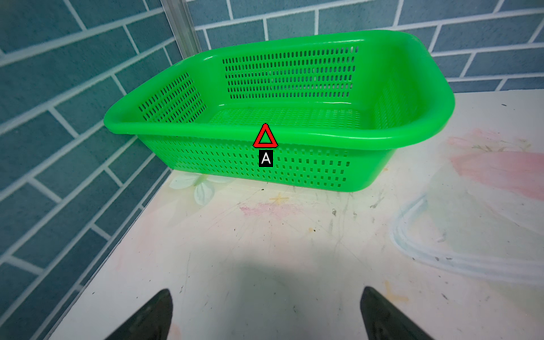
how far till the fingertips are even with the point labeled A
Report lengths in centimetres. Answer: 9.5 centimetres.
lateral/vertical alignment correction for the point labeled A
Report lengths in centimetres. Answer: 0.2 centimetres left and 4.6 centimetres up.
